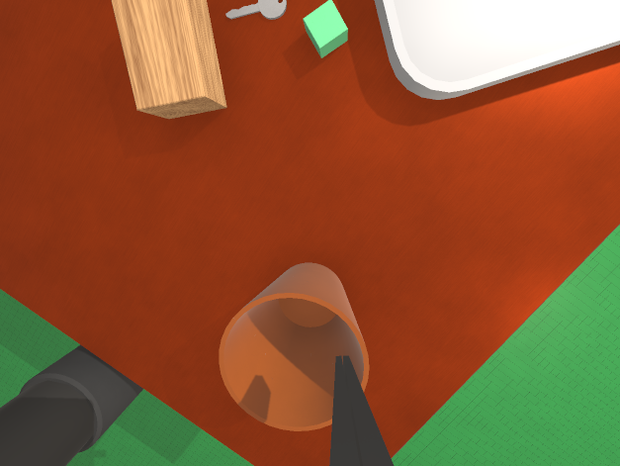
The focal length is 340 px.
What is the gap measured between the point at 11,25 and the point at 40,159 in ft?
0.363

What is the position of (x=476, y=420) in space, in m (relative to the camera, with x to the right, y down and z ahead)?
(0.554, 0.626, 1.136)

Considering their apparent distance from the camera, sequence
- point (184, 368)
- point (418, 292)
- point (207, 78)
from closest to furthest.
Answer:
point (207, 78)
point (418, 292)
point (184, 368)

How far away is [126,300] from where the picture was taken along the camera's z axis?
0.322m

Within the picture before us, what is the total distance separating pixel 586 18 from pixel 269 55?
23.0 cm

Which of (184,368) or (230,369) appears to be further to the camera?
(184,368)

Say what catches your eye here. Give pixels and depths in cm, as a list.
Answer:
- block [325,28]: 24.0 cm
- key [263,6]: 25.9 cm
- cup [292,349]: 27.2 cm

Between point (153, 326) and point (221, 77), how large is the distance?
0.234m

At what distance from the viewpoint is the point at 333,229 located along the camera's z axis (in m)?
0.290

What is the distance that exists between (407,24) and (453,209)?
0.145 meters

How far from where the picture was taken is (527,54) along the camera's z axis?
9.80 inches

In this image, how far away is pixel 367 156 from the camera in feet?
0.906

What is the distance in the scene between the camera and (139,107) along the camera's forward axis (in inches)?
9.41

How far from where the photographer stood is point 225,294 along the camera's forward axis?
0.311 m

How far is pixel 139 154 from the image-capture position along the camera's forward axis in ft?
0.963

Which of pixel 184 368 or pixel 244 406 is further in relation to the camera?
pixel 184 368

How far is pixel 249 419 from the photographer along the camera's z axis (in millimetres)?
334

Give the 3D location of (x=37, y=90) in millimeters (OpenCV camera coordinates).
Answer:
(-236, -123, 291)
